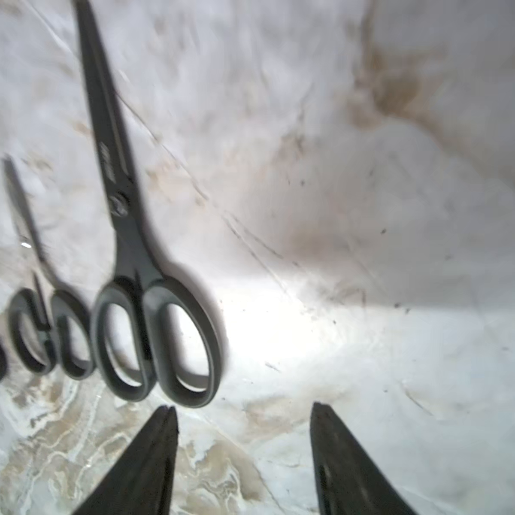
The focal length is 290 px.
Where does the heaped scissors at column 140, row 290 sit, left or right, with respect to the gripper?
Answer:
Left
Quick sanity check: is the black-bladed scissors at column 26, row 306 closer than 30 cm to the end effector tips? Write 1 for yes and 0 for no.
Answer:
1
how far do the fingers have to go forward to get to the heaped scissors at column 140, row 290
Answer:
5.6 cm
How much up or down, in tool terms, separates the jaws' aim from the heaped scissors at column 140, row 290?
Answer:
Up by 1.1 cm
